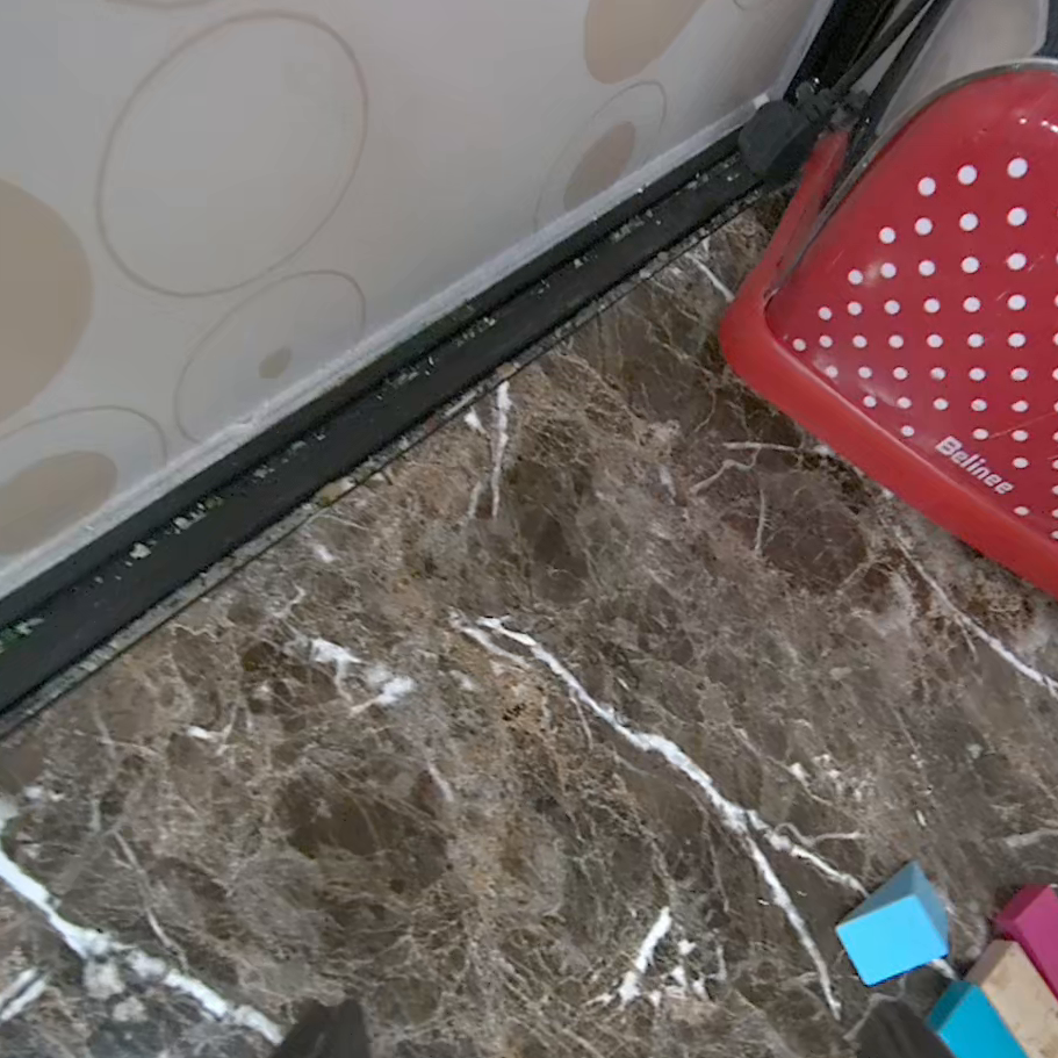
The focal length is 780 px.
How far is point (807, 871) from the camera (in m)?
0.360
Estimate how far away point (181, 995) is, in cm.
27.8
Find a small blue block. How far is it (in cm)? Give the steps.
Location: (898, 928)
Edges: (847, 950), (942, 902)
Size in pixels = sqrt((942 - 847)^2 + (950 - 902)^2) = 106 px
True size: about 4.7 cm
Distance from the camera = focal length * true size / size in pixels = 780 * 4.7 / 106 = 34.6 cm
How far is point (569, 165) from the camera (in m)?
0.434
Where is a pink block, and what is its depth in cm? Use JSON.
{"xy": [1029, 922], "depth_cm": 37.2}
